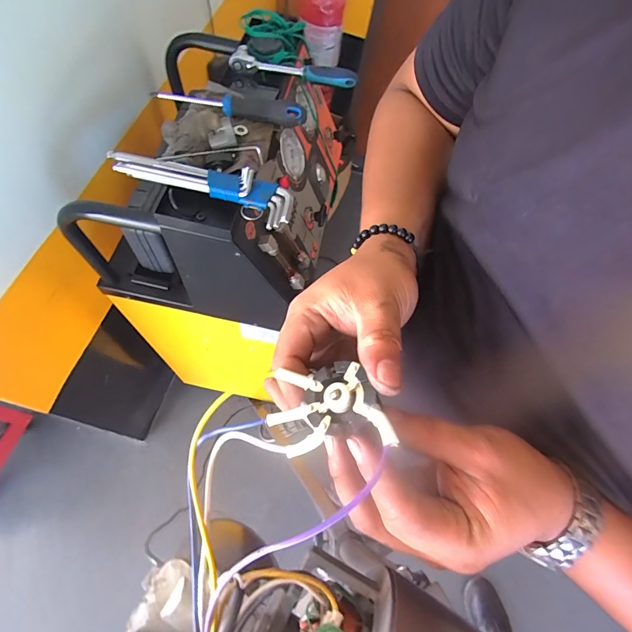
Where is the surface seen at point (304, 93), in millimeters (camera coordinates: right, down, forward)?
(-20, -380, 610)

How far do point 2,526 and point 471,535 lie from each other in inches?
55.23

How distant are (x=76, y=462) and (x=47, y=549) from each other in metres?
0.235

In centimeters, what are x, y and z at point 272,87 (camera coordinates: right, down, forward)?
(-6.6, -34.5, 54.1)

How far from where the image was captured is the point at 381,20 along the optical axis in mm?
1251

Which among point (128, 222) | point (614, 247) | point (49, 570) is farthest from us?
point (49, 570)

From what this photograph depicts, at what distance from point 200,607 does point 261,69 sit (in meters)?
0.621

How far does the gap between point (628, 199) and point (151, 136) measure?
709mm

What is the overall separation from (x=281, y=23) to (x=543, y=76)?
54.0 centimetres

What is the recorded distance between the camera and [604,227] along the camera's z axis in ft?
0.566

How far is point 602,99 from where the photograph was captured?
164 mm

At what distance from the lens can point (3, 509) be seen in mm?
1047

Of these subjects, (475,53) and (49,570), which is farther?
(49,570)

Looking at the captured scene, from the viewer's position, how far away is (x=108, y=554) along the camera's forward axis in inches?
42.52

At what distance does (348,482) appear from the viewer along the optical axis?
192mm

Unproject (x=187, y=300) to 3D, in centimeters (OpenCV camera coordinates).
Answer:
(-22.5, -2.7, 62.6)

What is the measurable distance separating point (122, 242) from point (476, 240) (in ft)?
1.924

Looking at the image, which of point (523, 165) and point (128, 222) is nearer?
point (523, 165)

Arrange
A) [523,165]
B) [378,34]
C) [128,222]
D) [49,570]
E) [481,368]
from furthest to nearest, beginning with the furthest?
1. [378,34]
2. [49,570]
3. [128,222]
4. [481,368]
5. [523,165]

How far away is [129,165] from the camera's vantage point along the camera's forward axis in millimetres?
421

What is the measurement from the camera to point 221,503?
1.119 meters

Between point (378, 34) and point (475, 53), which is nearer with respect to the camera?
point (475, 53)

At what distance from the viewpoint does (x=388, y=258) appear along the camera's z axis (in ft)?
0.766
